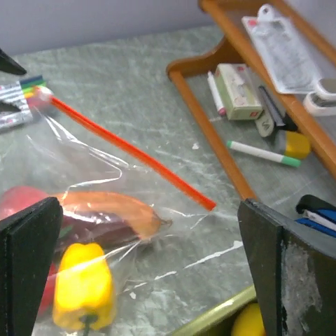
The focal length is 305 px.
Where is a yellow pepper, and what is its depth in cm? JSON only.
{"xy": [81, 284], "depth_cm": 32.1}
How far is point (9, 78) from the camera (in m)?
0.572
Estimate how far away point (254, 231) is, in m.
0.124
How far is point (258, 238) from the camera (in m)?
0.119
